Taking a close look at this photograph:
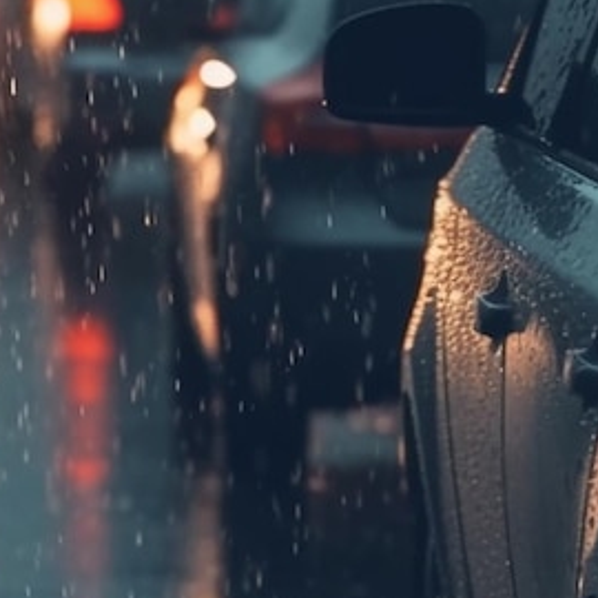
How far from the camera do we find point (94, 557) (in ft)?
31.5

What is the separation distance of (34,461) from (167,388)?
154cm

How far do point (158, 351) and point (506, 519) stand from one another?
26.7ft

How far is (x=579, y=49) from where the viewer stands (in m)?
5.82

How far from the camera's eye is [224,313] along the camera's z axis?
10394mm

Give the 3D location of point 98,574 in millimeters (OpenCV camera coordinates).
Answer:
(-419, 577, 9364)

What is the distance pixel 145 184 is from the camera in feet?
64.7

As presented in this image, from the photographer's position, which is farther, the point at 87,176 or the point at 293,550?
the point at 87,176

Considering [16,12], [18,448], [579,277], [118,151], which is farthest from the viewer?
[16,12]

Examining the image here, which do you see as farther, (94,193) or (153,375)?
(94,193)

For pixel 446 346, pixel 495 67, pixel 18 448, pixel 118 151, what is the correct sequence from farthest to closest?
pixel 118 151
pixel 18 448
pixel 495 67
pixel 446 346

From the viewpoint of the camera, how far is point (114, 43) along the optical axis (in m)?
16.1

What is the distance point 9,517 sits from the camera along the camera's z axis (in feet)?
33.3

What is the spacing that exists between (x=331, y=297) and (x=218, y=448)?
1.48 meters

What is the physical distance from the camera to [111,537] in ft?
32.5

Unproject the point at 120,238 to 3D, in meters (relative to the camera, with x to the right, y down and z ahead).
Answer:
(-0.69, -0.23, 17.18)

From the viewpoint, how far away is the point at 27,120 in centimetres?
2082

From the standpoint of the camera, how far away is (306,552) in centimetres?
974

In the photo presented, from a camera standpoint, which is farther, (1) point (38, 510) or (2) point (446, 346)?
(1) point (38, 510)

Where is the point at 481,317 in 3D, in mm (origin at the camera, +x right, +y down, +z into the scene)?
(227, 23, 5523)

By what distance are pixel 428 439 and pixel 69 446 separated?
499cm

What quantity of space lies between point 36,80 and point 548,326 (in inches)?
563

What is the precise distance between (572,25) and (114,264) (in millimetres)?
10056
